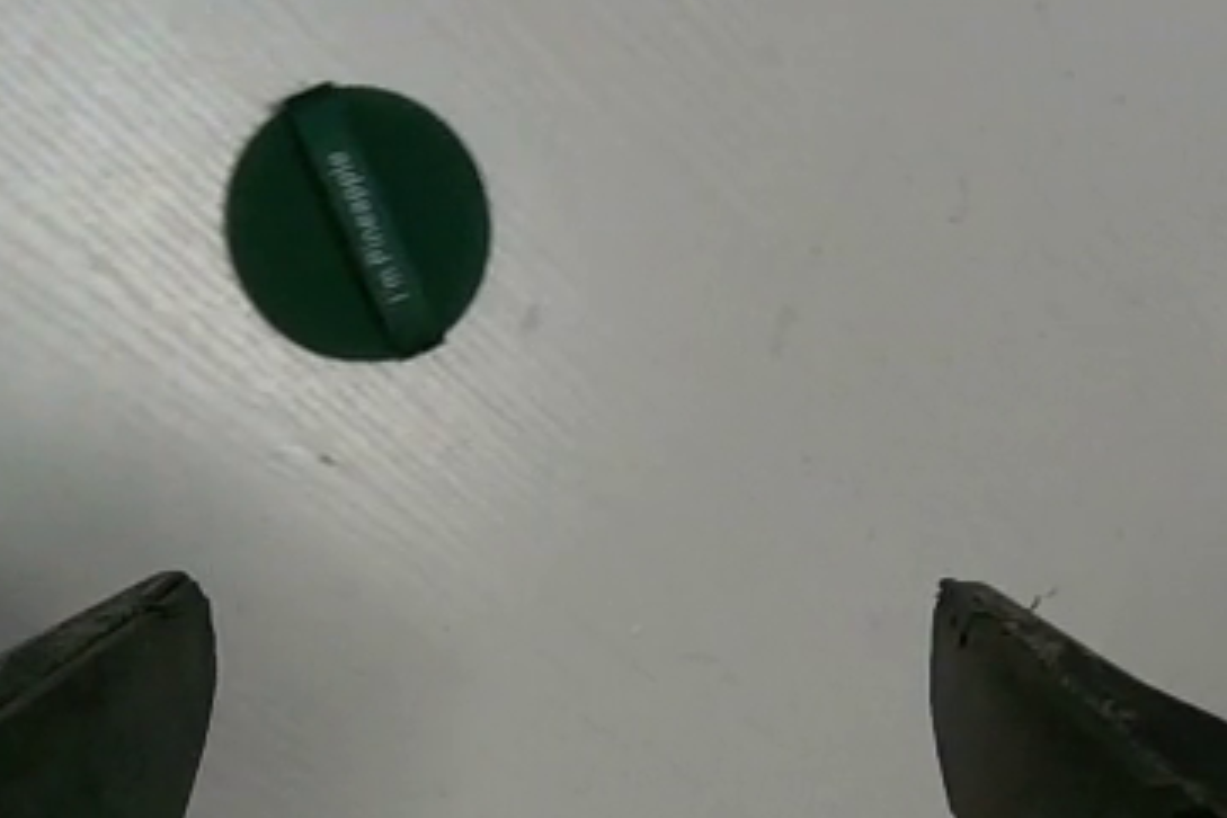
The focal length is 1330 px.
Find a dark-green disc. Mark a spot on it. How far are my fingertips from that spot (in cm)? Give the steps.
Where the fingertips would meet: pixel (565, 608), depth ≈ 14.9 cm
Dark-green disc: pixel (356, 207), depth ≈ 24.7 cm
Ahead = object depth - fingertip depth = 24.7 - 14.9 = 9.8 cm
Right of the fingertips ≈ -4.3 cm
Down from the fingertips ≈ -6.4 cm
Distance = sqrt(ahead^2 + right^2 + down^2) = sqrt(9.8^2 + (-4.3)^2 + (-6.4)^2) = 12.5 cm
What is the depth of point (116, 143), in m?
0.235
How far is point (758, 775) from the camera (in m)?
0.320
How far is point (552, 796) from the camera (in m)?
0.292
